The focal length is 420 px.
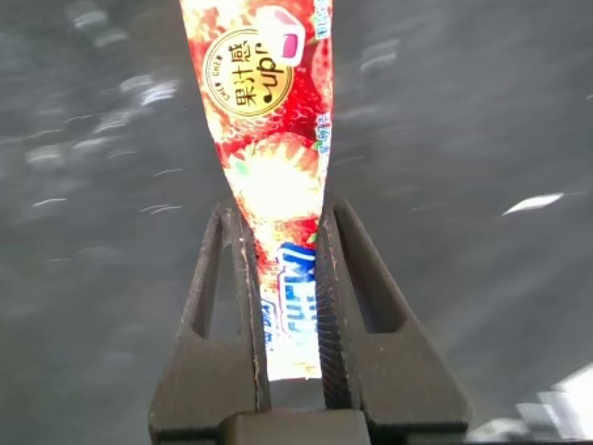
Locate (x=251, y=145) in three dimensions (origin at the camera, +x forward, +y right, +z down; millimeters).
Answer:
(92, -10, -17)

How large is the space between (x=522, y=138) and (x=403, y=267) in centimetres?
10.0

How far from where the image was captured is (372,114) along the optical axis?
0.21 metres

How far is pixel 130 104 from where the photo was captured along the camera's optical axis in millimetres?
162

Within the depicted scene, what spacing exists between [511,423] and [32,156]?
16.32 inches

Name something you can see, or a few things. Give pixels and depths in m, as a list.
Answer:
- red strawberry-print snack packet [265, 104]: 0.087 m

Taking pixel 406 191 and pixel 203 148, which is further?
pixel 406 191

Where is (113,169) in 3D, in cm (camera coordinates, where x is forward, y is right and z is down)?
(16.9, -7.7, -2.2)

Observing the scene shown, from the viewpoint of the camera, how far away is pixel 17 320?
0.573 ft

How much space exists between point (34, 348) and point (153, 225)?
0.266 ft

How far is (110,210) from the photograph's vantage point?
0.572 feet

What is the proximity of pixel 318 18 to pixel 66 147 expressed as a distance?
0.398 feet

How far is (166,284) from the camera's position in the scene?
0.653 feet

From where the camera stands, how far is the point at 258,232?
10.3 centimetres

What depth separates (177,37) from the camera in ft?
0.53

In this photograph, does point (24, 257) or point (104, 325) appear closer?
point (24, 257)

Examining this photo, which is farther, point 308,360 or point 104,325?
point 104,325

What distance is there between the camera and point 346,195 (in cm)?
22.3
